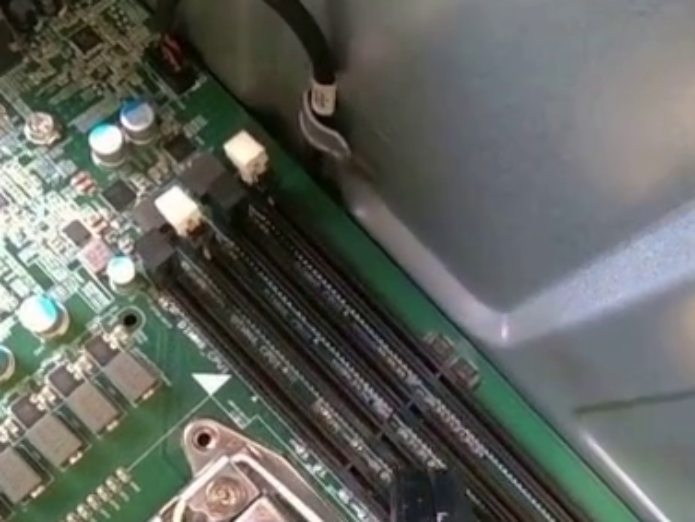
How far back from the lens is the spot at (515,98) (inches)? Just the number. 4.6
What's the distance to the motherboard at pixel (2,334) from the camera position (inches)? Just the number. 6.5
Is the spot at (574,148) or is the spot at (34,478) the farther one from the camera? spot at (34,478)
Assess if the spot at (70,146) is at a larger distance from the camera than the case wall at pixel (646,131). yes
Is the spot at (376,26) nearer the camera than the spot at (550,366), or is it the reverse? spot at (376,26)
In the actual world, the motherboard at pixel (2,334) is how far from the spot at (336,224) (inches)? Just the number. 3.2
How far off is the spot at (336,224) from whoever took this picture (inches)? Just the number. 7.2
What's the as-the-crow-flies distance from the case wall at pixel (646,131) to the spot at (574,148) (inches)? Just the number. 0.6
